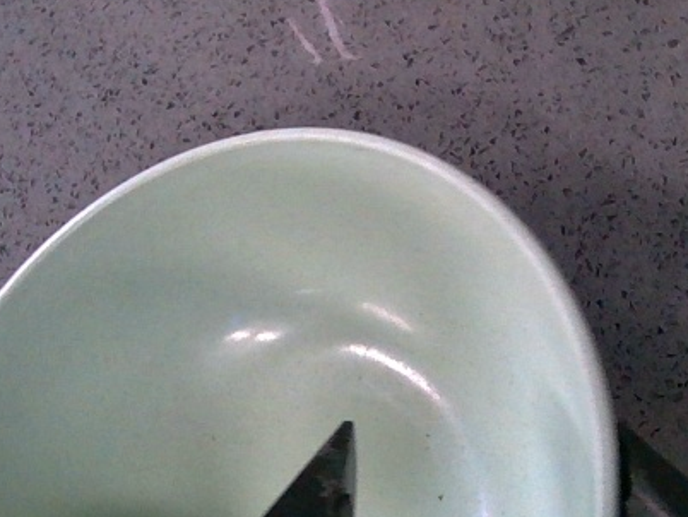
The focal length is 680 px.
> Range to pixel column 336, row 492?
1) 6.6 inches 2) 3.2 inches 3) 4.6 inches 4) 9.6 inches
2
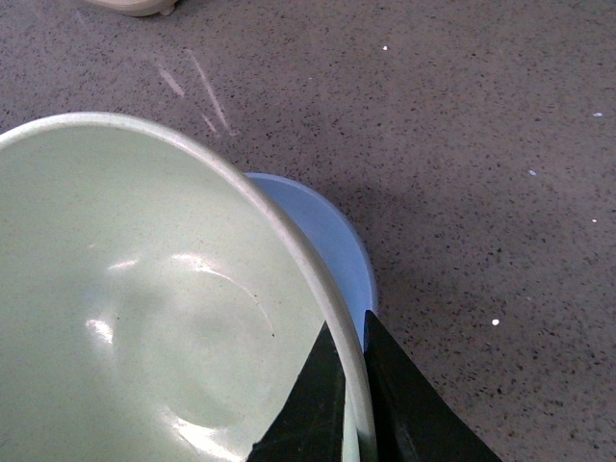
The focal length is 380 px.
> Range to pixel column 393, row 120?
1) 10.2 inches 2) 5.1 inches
1
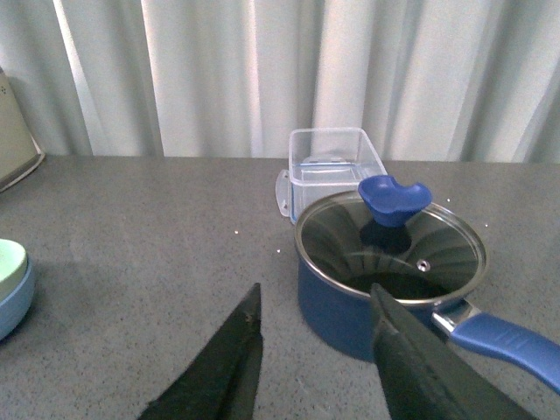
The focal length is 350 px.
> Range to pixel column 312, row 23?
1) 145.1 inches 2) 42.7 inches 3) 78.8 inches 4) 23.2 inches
4
